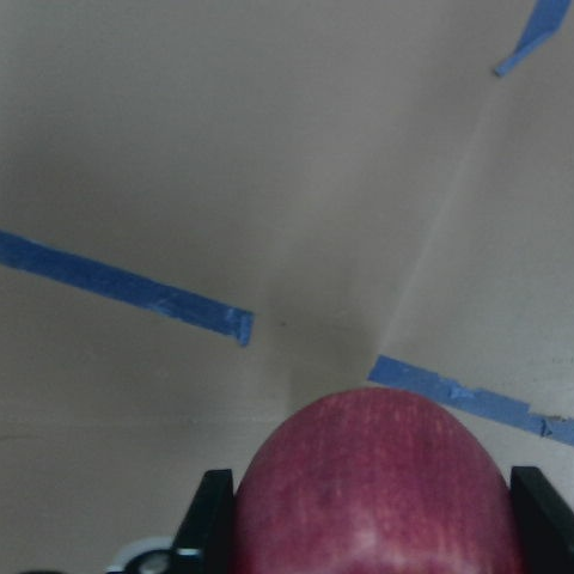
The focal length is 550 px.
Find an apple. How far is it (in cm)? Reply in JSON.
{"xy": [372, 483], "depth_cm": 12.5}
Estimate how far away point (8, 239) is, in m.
0.17
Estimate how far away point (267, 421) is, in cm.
18.8
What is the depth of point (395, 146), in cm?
16.8
